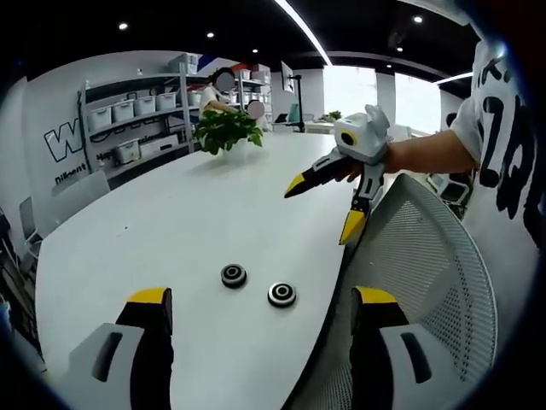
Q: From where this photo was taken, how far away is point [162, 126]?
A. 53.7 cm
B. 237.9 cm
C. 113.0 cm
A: B. 237.9 cm
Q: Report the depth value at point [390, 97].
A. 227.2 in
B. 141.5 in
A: B. 141.5 in
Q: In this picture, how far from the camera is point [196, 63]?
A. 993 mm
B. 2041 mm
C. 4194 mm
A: B. 2041 mm
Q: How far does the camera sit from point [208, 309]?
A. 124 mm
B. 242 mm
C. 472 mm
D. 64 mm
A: B. 242 mm
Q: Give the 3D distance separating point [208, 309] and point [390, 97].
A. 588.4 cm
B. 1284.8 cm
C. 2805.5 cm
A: A. 588.4 cm
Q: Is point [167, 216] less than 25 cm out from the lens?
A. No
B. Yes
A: A. No
